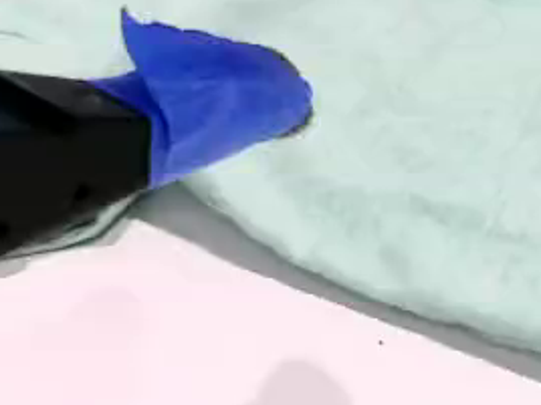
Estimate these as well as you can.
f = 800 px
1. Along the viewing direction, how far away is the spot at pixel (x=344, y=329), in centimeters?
22.3 cm.
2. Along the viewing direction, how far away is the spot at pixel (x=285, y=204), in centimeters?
25.6 cm.
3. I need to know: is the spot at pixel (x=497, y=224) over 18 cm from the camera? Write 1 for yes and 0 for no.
1
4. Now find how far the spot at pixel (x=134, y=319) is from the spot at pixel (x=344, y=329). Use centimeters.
6.5 cm.
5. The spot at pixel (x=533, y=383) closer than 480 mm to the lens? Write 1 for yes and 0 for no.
1
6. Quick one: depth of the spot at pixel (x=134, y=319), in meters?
0.247 m.
